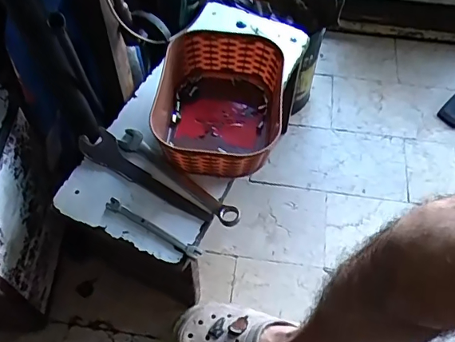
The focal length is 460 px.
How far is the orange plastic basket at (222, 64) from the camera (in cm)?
62.8
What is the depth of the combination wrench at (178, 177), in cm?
59.9
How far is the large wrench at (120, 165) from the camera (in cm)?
59.7
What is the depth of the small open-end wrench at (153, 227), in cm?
56.1
